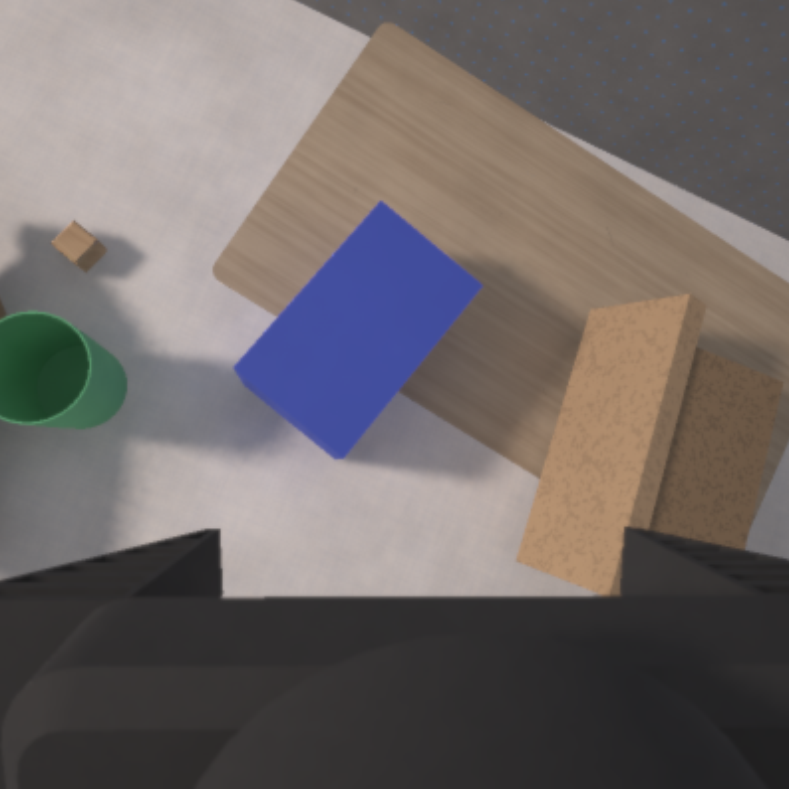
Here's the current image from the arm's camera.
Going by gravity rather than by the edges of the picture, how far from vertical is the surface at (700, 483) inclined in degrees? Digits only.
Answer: 90
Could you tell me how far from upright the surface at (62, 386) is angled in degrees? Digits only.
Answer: 90
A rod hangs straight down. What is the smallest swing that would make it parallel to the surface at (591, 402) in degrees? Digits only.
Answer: 20
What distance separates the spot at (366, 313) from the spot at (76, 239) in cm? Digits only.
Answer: 16.9
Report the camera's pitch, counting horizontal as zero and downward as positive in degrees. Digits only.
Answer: 78
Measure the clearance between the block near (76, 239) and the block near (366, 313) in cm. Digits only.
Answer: 11.0
